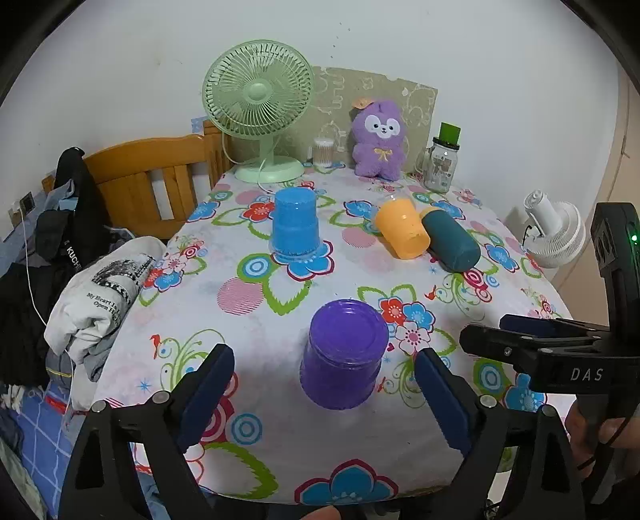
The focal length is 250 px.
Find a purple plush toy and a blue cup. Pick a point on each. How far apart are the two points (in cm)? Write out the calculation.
Purple plush toy: pixel (379, 132), depth ≈ 51.3 cm
Blue cup: pixel (294, 233), depth ≈ 30.3 cm
Difference across the image ≈ 34.7 cm
Depth difference = 51.3 − 30.3 = 21.0 cm
Distance = √(difference across the image² + depth difference²) = √(34.7² + 21.0²) = 40.6 cm
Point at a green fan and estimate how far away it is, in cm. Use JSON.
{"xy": [259, 87], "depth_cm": 33.1}
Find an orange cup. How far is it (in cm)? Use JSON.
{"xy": [396, 219], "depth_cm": 32.5}
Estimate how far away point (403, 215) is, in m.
0.32
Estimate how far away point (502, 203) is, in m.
0.71
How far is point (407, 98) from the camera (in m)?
0.51
